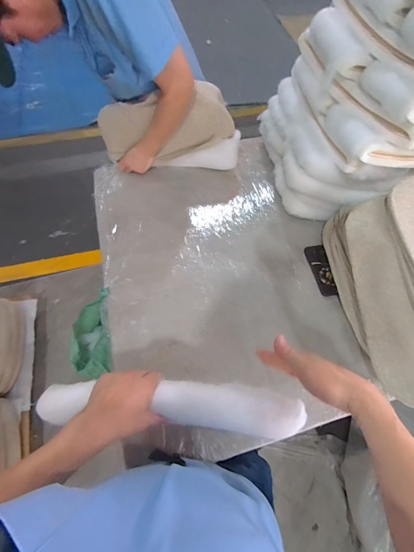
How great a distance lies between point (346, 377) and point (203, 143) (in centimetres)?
81.4

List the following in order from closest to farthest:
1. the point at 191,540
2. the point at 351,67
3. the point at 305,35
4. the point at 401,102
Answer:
the point at 191,540 → the point at 401,102 → the point at 351,67 → the point at 305,35

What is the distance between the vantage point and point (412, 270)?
1.790 feet

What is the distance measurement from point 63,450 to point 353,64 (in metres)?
0.904

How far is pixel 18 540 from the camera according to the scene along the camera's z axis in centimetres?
20.2

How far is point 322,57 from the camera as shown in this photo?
2.166ft

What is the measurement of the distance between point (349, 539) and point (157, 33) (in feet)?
5.728

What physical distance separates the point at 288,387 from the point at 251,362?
106 millimetres

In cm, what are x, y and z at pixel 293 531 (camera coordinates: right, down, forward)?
(34.7, 102.8, 109.4)

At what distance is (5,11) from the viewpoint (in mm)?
564

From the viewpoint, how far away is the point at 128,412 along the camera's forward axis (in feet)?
1.334

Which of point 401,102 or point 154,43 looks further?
point 154,43

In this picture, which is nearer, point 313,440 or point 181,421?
point 181,421

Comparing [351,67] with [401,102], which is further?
[351,67]

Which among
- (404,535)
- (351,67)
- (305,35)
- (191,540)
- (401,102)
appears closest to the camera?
(191,540)

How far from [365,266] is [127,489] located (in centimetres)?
61.6

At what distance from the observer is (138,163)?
37.62 inches

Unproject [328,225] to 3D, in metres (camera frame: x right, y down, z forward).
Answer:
(0.373, -0.156, 0.837)

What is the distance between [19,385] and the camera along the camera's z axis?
4.025 ft

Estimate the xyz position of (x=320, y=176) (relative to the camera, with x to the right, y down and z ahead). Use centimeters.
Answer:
(30.7, -27.0, 73.6)

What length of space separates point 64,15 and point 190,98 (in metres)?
0.340

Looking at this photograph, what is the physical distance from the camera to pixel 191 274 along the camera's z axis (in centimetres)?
78.8

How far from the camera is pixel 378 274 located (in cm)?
60.5
